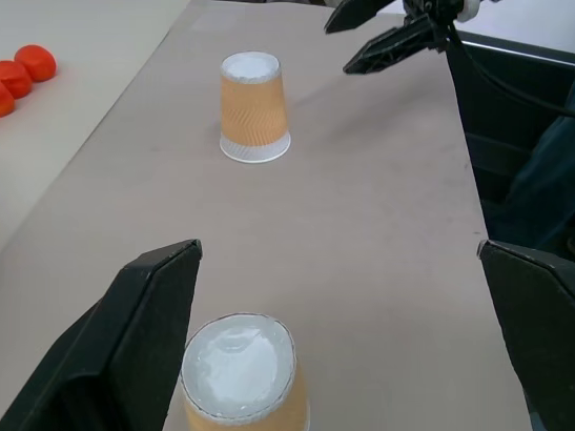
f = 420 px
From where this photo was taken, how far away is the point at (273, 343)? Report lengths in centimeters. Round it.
Roughly 19 cm.
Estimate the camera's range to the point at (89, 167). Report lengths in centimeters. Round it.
Roughly 40 cm.
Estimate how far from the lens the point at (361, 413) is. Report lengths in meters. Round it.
Roughly 0.24 m.
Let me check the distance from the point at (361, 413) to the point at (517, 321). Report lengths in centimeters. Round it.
Roughly 19 cm.
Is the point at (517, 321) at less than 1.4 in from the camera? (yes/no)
No.
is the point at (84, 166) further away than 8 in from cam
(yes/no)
Yes.
